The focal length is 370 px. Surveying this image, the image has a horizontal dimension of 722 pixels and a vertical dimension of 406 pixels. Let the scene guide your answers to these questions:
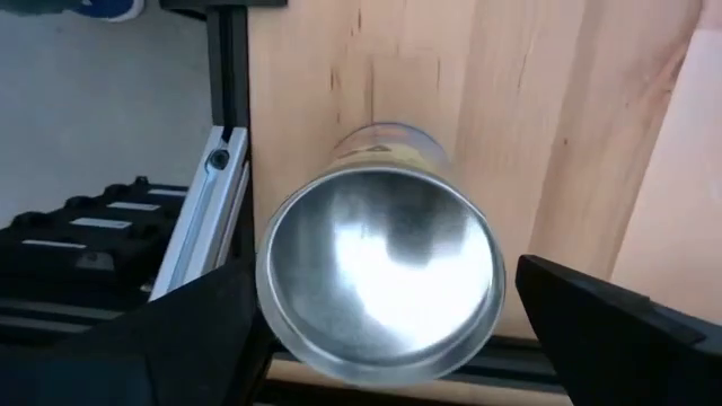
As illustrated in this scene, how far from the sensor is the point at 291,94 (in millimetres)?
168

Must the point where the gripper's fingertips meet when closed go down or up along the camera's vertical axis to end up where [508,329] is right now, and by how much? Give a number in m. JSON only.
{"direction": "down", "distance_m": 0.049}

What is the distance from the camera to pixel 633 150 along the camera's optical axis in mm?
162

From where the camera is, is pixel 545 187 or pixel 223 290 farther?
pixel 545 187

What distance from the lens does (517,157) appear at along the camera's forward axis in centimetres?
16.8

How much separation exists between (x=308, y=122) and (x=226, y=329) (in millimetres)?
110

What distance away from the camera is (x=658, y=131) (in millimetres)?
159

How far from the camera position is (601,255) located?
0.590 ft

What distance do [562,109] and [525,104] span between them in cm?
1.6

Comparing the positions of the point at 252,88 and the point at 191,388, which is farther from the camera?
the point at 252,88

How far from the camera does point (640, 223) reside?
0.173m

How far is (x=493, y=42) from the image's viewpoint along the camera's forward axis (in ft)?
0.503

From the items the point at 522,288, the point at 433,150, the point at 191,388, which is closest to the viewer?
the point at 191,388

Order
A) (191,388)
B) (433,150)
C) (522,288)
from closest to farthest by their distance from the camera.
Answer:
(191,388) → (522,288) → (433,150)

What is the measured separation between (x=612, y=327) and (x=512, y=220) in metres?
0.110

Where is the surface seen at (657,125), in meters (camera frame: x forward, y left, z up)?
(0.158, -0.129, 0.035)

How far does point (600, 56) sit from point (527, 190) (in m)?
0.062

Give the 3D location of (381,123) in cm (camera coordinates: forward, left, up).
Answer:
(16.7, -1.0, 3.8)

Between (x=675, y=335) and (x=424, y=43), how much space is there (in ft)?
0.440

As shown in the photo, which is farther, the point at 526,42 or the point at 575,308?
the point at 526,42

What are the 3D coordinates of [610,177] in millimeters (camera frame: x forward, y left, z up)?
(167, -115, 13)

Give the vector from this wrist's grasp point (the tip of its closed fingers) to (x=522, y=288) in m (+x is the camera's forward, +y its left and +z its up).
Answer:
(-0.004, -0.036, -0.005)

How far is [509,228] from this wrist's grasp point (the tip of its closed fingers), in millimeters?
95

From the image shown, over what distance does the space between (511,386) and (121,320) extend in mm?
203

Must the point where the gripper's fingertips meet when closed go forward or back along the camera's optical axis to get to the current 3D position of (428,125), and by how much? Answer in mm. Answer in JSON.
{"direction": "forward", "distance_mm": 58}

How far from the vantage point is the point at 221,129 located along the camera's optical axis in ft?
0.562

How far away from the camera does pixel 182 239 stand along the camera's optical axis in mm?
158
